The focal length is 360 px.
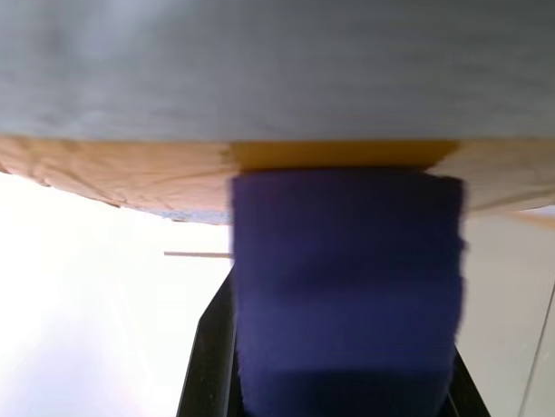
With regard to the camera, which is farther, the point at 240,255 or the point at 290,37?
the point at 240,255

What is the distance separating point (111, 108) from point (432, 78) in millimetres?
40

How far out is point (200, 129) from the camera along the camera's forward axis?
0.049 m

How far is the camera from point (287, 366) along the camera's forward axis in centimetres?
5.6

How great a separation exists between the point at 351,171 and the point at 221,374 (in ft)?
0.134

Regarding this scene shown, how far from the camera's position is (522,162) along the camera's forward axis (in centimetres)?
6.2

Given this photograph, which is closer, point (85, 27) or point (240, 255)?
point (85, 27)

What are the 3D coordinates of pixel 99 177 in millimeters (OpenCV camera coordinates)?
(-38, -7, 76)

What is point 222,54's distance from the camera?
0.124ft

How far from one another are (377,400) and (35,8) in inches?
2.73

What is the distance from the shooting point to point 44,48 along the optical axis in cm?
3.8

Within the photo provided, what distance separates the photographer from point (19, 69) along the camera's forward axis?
0.041 m

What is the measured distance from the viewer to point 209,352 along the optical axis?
0.065 meters

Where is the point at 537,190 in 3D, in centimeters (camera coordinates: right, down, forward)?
(6.4, -0.4, 8.9)

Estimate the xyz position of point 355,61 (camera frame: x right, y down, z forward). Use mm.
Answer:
(8, -15, 38)

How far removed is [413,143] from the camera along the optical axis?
49 mm

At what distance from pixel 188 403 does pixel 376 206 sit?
0.145ft

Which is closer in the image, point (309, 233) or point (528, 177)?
point (309, 233)

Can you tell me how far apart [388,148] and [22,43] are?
45 mm

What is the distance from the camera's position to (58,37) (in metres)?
0.037
